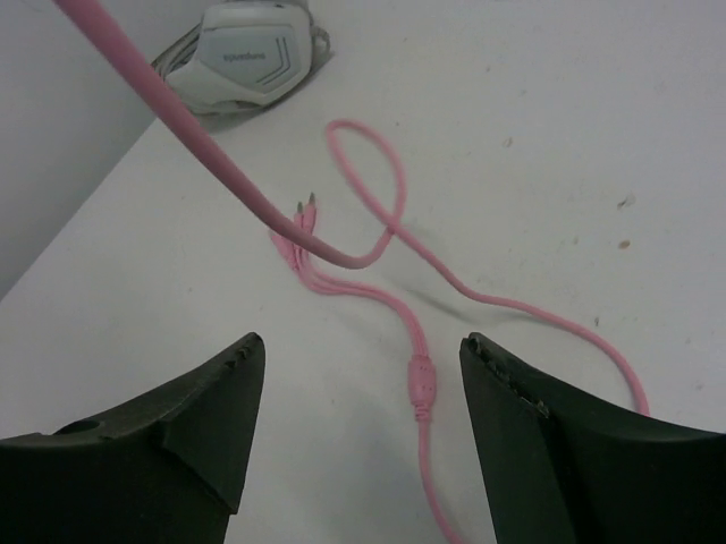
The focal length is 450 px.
**depth of point column 290, row 329
Use m.**
Roughly 0.312 metres.

**From this vantage point, how far off is point column 405, row 65 in m?**
Roughly 0.396 metres.

**does point column 330, row 215 sit closer to the lens than point column 78, row 133 does
Reply YES or NO.**
YES.

**depth of point column 395, row 16
Use m.**
Roughly 0.441 metres.

**What's the distance from my viewpoint to point column 706, row 258 in m?**
Roughly 0.218 metres.

**Give me the range from the camera to point column 405, row 493. Use m.**
Roughly 0.227 metres.

